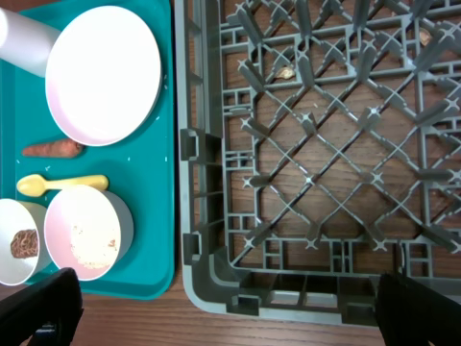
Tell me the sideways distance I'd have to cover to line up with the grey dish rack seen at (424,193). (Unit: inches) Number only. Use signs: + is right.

+7.5

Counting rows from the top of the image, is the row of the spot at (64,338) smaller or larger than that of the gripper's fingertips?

larger

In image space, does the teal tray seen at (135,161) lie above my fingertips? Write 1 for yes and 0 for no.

1

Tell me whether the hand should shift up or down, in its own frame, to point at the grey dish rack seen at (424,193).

down

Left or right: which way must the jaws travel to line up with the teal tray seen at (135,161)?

left

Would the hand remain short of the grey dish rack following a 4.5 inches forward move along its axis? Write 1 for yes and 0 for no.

1

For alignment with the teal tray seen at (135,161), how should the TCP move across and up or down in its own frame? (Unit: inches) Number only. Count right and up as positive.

[-4.9, -3.5]

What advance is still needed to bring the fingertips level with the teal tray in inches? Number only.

12.2

